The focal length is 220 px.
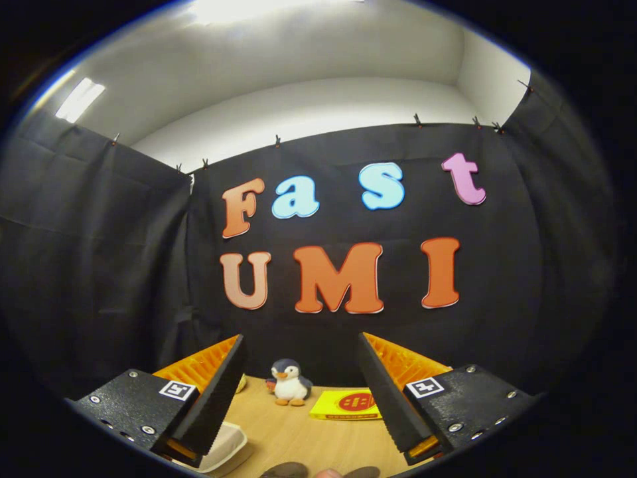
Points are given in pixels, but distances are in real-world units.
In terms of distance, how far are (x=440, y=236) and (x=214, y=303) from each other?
1.191m

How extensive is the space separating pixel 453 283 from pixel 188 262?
4.515 ft

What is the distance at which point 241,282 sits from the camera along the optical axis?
1031 millimetres

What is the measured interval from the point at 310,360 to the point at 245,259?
641 mm

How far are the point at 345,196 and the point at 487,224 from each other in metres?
0.610

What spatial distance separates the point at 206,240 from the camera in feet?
3.862

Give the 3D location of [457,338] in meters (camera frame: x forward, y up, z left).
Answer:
(0.628, -0.425, -0.549)

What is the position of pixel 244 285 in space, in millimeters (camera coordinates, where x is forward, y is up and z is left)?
(1021, -268, 368)

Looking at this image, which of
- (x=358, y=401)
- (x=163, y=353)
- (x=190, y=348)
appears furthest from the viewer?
(x=190, y=348)

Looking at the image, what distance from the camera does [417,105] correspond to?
1201 mm

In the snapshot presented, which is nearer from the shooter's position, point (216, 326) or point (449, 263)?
point (449, 263)

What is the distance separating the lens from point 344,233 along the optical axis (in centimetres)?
88.1

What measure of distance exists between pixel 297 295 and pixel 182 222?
93.0 centimetres

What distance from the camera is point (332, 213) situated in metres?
0.916

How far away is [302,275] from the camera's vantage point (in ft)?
2.999

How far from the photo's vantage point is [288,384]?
58.1 cm

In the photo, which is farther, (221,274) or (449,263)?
(221,274)

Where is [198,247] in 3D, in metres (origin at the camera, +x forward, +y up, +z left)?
(1.169, -0.052, 0.723)

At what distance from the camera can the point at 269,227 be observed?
1026mm

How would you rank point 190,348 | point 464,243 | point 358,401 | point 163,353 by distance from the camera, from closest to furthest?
point 358,401
point 464,243
point 163,353
point 190,348

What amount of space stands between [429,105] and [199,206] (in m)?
1.848

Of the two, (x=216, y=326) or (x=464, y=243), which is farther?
(x=216, y=326)

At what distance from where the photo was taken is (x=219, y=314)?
1.063 metres
